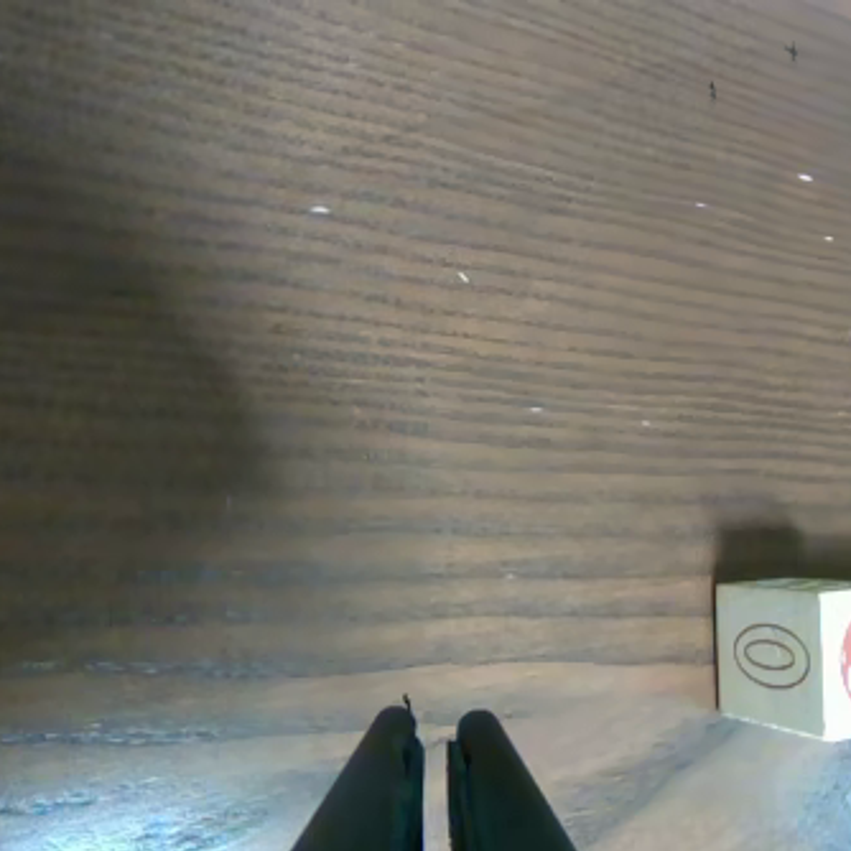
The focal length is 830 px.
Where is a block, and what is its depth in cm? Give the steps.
Pixel: (814, 635)
Edge pixels: (816, 582), (816, 735)
Span in pixels = 735 - 582 = 153 px
True span ~ 3.2 cm
Depth = focal length * true span / span in pixels = 830 * 3.2 / 153 = 17.4 cm
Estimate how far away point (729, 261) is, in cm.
20.8
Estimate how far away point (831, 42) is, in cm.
23.7
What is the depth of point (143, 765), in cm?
12.9
